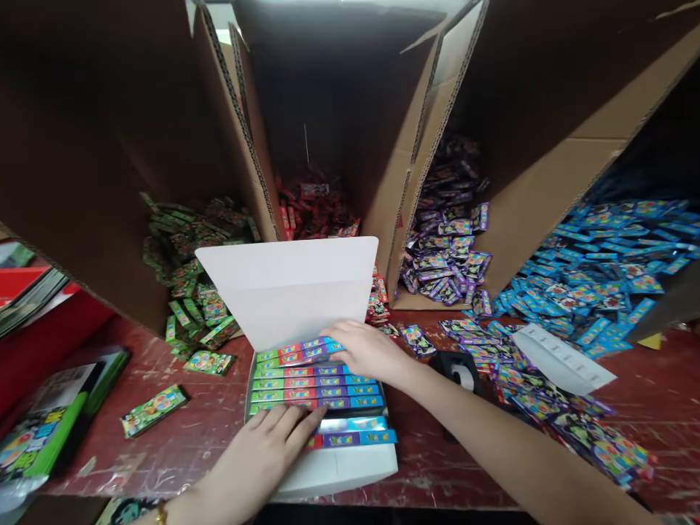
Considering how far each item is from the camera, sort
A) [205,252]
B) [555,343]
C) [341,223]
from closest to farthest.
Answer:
[205,252]
[555,343]
[341,223]

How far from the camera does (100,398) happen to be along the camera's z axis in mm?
385

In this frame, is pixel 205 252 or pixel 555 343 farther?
pixel 555 343

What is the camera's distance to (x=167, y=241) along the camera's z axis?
56.1cm

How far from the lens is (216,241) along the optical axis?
529 mm

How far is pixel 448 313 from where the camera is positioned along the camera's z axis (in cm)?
61.8

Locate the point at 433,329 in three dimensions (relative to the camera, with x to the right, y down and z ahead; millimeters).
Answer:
(195, 210, 571)

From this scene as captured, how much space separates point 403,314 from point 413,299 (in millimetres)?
64

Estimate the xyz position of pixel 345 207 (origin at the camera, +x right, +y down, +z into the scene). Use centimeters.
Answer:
(-1.9, -24.4, 76.2)

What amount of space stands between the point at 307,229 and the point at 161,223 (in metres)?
0.384

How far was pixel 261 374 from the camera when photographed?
365 mm

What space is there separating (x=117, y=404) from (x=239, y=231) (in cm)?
50.3

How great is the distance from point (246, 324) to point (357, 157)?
63.6 centimetres

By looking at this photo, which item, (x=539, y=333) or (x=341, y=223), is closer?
(x=539, y=333)

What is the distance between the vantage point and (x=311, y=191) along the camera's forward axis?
0.660 metres

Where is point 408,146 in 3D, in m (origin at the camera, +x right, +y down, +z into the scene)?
(0.088, -0.233, 0.354)

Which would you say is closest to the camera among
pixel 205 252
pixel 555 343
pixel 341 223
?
pixel 205 252

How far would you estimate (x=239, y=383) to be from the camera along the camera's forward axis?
43.0cm

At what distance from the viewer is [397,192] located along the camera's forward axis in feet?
1.377

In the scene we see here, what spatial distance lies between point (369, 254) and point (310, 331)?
20.6cm

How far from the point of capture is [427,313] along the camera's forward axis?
60.5 centimetres

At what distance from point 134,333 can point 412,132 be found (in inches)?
31.50
